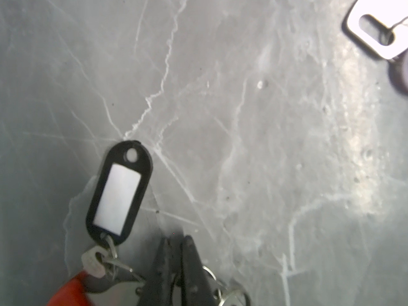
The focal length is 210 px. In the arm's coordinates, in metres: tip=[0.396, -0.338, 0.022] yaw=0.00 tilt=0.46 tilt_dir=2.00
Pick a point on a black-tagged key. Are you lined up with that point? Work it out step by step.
Black-tagged key: at (94, 261)
Spot straight below the gripper: (175, 251)
Offset right in the image ≈ -0.042 m
Offset up in the image ≈ -0.012 m
Image right, in the arm's axes = (cos(yaw), sin(yaw)) = (cos(0.00), sin(0.00)) = (1.000, 0.000)
Image up, in the arm's axes = (-sin(yaw), cos(yaw)) = (0.000, 1.000)
Move = offset right × image right + offset up × image up = -0.042 × (1.000, 0.000) + (-0.012) × (0.000, 1.000) = (-0.042, -0.012) m
New position = tip + move = (0.396, -0.338) + (-0.042, -0.012) = (0.354, -0.350) m
Length of the move = √((-0.042)² + (-0.012)²) = 0.044 m
Lined up (within 0.02 m)? 0.044 ≥ 0.02, so no
